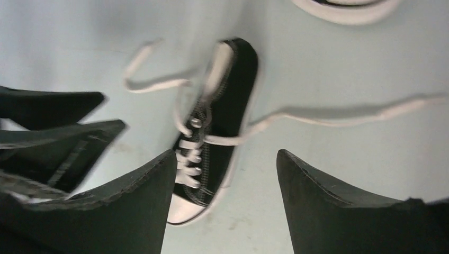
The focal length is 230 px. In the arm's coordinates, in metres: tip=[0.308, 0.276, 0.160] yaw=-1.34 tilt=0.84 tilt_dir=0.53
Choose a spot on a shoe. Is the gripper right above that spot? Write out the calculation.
Shoe: at (354, 12)
Spot straight below the gripper: (264, 130)
Offset right in the image ≈ 0.094 m
Offset up in the image ≈ 0.122 m
Image right, in the arm's axes = (cos(yaw), sin(yaw)) = (cos(-1.34), sin(-1.34)) = (0.229, -0.973)
Image up, in the arm's axes = (-sin(yaw), cos(yaw)) = (0.973, 0.229)
Move = offset right × image right + offset up × image up = 0.094 × (0.229, -0.973) + 0.122 × (0.973, 0.229) = (0.140, -0.064) m
New position = tip + move = (0.308, 0.276) + (0.140, -0.064) = (0.448, 0.212) m
Distance to move = √(0.140² + (-0.064)²) = 0.154 m
Lined up (within 0.02 m)? 0.154 ≥ 0.02, so no
